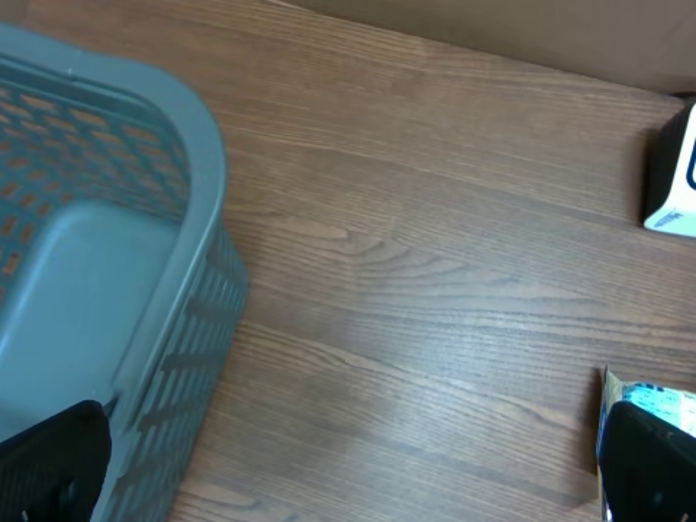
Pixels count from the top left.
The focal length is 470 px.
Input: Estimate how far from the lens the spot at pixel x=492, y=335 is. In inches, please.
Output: 19.1
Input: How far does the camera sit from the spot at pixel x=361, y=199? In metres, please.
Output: 0.523
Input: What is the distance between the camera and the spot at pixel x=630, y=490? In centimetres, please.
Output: 7.8
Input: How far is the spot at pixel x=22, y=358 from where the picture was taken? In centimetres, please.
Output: 47.3
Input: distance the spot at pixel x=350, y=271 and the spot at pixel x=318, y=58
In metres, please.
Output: 0.264
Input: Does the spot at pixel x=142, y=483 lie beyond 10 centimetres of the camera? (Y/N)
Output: Y
